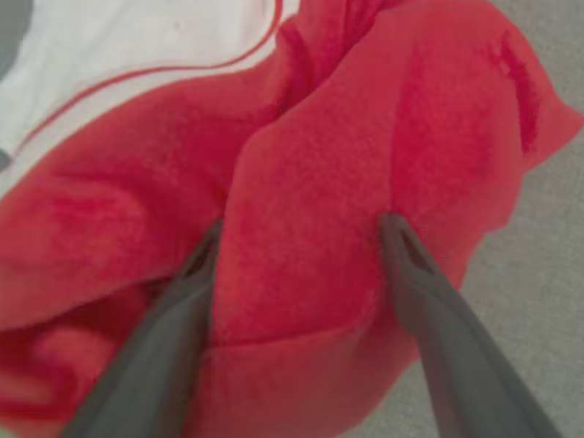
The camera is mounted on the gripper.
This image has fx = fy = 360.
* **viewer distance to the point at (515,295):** 13.8 centimeters
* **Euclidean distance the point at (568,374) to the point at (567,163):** 8.7 centimeters
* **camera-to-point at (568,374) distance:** 13.6 centimeters
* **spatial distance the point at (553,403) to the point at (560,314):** 3.7 centimeters
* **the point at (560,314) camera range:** 13.6 centimeters
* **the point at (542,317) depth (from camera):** 13.7 centimeters
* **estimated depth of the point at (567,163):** 13.6 centimeters
